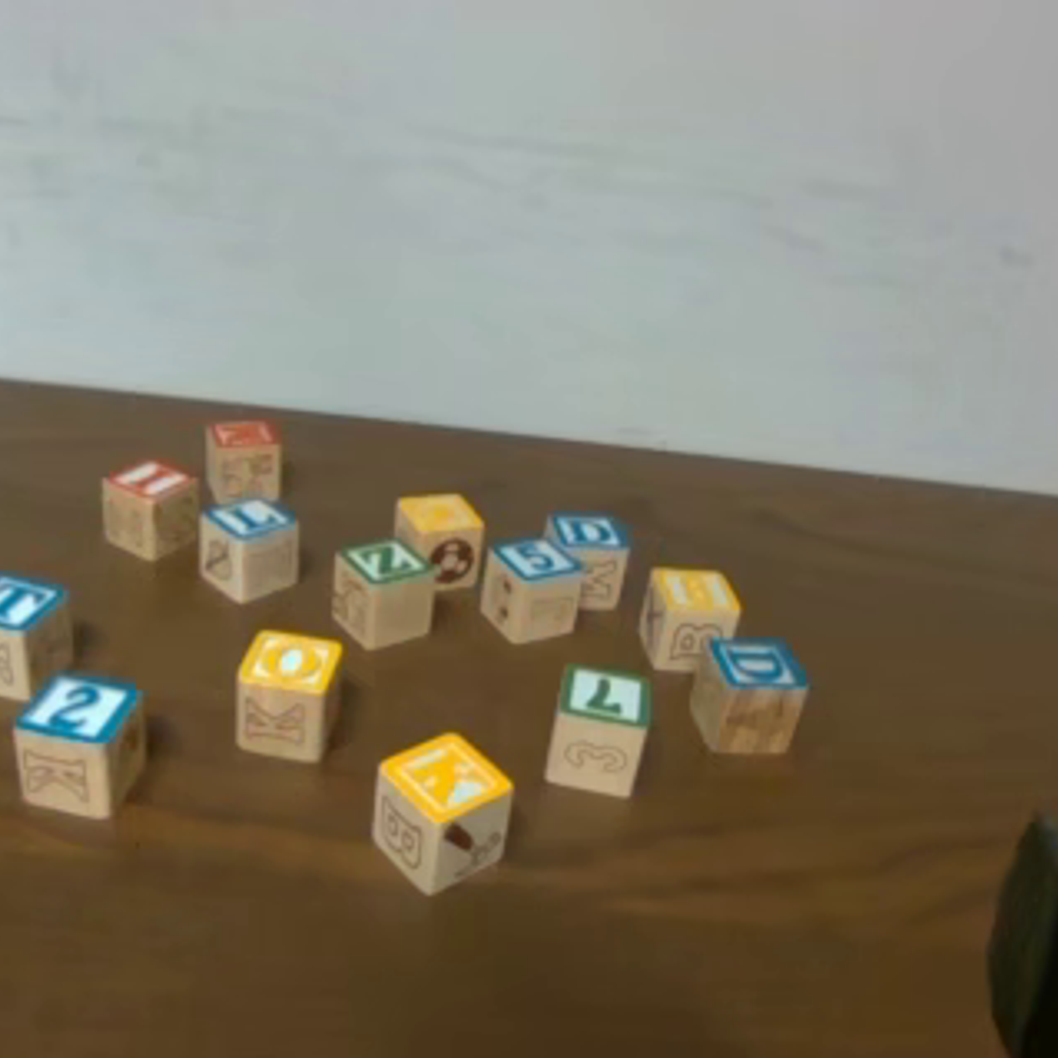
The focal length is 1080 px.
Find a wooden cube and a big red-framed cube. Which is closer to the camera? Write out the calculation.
Wooden cube: at (442, 794), depth: about 31.0 cm
Big red-framed cube: at (147, 495), depth: about 44.7 cm
Comparison: 31.0 < 44.7
Closer: wooden cube
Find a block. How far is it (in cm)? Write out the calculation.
Location: (81, 724)
Edge pixels: (79, 678), (79, 814)
Apparent span = 814 - 678 = 136 px
Real span: about 4.2 cm
Depth = focal length * real span / apparent span = 1080 * 4.2 / 136 = 33.4 cm
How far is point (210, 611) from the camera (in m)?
0.435
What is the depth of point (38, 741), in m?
0.317
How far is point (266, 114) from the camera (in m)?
0.540
